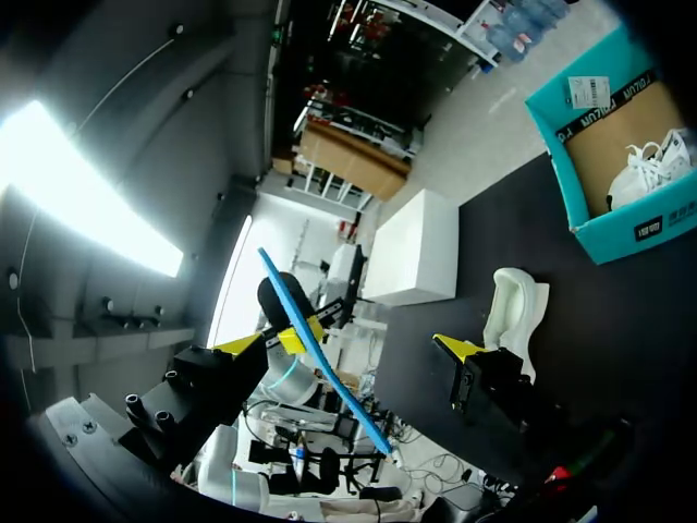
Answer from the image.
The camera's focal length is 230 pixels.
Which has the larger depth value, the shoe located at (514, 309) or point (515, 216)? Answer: point (515, 216)
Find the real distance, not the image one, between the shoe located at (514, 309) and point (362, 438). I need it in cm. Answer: 198
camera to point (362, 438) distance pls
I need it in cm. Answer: 159
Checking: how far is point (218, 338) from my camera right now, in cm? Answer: 423
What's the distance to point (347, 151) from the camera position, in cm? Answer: 321
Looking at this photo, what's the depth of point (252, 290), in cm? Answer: 470
